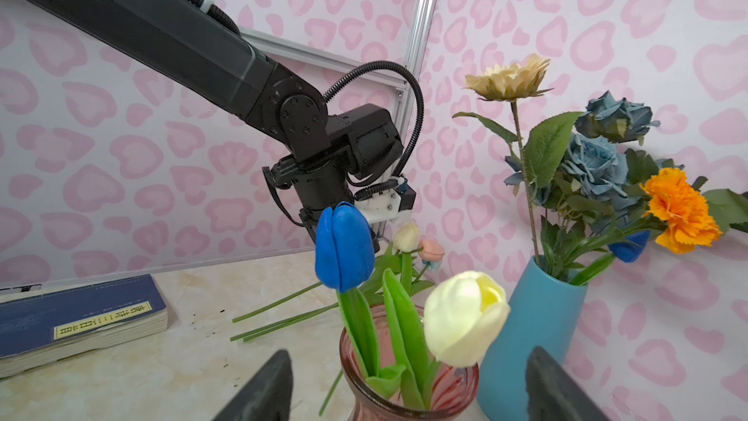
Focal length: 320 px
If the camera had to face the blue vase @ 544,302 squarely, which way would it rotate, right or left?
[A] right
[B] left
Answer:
[A] right
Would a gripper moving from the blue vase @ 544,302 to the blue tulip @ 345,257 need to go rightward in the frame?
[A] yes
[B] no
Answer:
[B] no
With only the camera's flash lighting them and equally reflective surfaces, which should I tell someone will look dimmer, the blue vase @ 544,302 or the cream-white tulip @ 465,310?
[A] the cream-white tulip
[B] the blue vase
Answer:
[B] the blue vase
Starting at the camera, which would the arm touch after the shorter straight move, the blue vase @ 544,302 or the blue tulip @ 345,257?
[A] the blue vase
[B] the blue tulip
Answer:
[B] the blue tulip
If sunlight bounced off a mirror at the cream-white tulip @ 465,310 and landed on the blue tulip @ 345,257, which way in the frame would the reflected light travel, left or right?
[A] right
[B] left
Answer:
[B] left
